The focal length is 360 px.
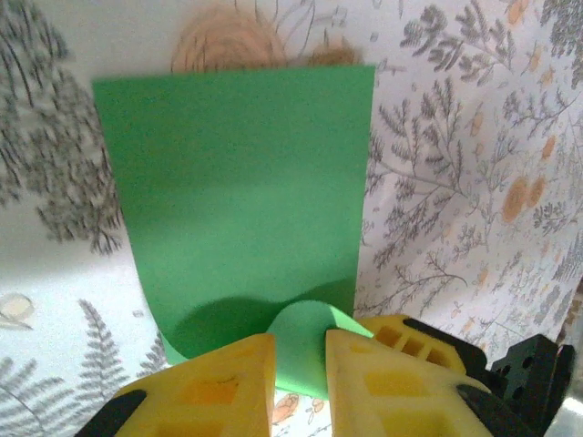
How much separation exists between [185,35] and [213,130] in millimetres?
28

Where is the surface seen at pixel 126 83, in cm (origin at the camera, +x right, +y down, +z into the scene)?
(-4.6, -3.7, 9.5)

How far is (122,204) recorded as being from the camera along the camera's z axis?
10.5 centimetres

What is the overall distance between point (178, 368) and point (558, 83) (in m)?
0.32

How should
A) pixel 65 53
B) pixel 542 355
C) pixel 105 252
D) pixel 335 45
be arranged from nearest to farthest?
pixel 65 53 < pixel 105 252 < pixel 335 45 < pixel 542 355

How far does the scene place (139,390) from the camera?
0.06m

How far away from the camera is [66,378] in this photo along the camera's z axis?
0.11 metres

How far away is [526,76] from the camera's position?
0.753 feet

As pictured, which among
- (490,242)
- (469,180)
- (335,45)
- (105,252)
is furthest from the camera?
(490,242)

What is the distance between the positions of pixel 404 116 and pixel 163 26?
0.12m

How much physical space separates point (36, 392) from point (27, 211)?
2.27 inches

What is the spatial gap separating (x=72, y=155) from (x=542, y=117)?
30.5 centimetres

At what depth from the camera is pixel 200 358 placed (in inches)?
3.01

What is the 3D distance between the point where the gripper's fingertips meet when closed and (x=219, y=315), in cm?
5.4

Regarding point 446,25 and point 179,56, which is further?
point 446,25

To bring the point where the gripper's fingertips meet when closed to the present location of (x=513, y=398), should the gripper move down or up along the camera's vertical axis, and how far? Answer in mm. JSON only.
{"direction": "down", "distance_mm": 40}

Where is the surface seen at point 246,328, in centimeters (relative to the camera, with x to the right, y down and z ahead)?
(-2.0, 4.6, 14.8)

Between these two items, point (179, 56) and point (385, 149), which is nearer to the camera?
point (179, 56)

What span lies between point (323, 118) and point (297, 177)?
0.02 meters

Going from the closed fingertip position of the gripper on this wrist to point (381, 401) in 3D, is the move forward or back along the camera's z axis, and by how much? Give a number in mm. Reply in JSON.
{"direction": "back", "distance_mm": 34}

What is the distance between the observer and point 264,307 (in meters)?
0.15

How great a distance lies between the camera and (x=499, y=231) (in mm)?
284

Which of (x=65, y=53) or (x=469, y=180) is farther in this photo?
(x=469, y=180)

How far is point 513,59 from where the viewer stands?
0.21 metres

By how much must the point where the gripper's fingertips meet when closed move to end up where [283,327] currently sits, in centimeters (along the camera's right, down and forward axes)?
(-0.7, 1.2, 6.0)

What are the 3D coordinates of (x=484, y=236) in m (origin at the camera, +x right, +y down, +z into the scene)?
(0.144, 0.013, 0.269)

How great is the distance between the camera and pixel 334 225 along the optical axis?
158mm
